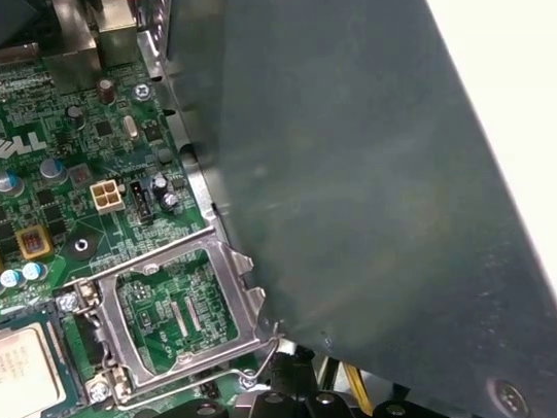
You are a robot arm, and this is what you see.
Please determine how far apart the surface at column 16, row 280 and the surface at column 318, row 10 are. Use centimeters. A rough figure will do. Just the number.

14

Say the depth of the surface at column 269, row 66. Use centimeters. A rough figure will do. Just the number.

9

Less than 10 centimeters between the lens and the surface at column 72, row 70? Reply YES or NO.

NO

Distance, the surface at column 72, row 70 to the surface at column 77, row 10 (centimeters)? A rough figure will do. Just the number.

2

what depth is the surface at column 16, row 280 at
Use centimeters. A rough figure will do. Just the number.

14

